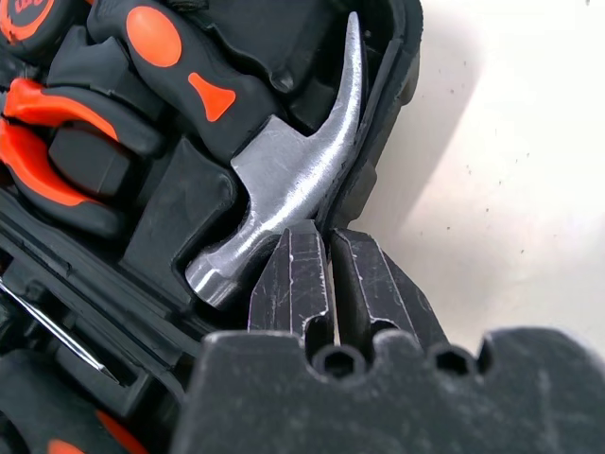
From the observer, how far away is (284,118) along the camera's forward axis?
5.18 inches

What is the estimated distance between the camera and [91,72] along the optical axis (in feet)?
0.52

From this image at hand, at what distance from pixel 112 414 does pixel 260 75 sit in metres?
0.13

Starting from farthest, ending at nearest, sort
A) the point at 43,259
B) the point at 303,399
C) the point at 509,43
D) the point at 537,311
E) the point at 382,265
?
the point at 43,259 > the point at 509,43 > the point at 537,311 > the point at 382,265 > the point at 303,399

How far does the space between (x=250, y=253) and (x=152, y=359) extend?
0.05 meters

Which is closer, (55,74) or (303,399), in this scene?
(303,399)

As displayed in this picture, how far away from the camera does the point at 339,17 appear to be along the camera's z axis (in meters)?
0.13

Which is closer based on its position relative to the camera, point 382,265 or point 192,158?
point 382,265

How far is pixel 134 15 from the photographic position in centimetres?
14.8

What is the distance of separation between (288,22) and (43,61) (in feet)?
0.42

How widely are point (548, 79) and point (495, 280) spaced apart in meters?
0.07

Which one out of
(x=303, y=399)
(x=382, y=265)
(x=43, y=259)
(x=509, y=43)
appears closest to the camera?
(x=303, y=399)

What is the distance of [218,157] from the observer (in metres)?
0.14

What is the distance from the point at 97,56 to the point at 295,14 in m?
0.09

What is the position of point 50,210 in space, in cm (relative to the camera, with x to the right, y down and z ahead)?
(-10.2, -0.6, 15.5)

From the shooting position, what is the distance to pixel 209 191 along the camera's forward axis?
13.7 centimetres

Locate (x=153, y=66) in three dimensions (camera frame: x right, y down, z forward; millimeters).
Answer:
(-55, -61, 143)

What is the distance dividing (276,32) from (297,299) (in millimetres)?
106

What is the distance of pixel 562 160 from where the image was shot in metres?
0.12

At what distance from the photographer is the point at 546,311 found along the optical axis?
0.365 ft

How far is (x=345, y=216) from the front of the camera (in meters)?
0.11

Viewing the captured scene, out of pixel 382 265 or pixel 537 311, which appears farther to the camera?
pixel 537 311

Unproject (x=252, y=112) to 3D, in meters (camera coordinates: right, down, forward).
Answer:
(-0.016, -0.039, 0.130)
